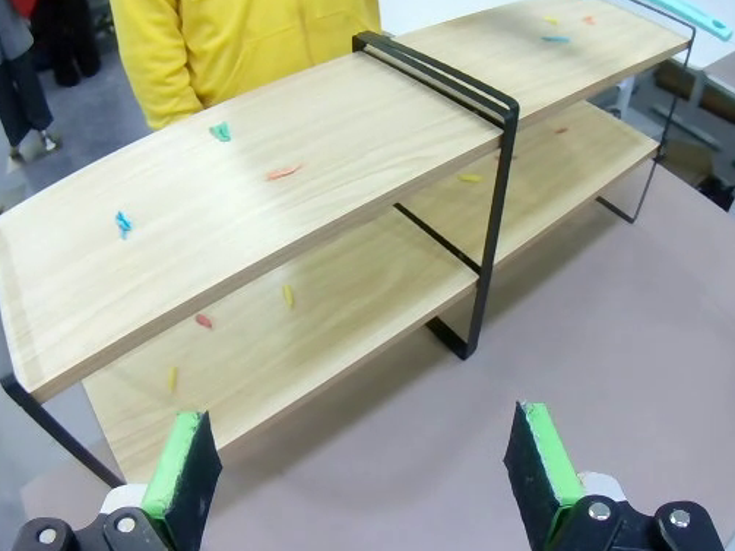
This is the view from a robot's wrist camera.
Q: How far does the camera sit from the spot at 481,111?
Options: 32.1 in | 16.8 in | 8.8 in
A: 16.8 in
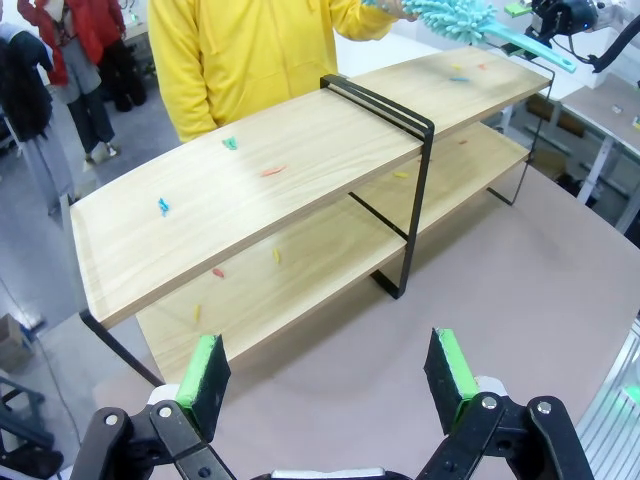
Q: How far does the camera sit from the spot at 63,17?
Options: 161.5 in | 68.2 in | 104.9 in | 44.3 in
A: 68.2 in
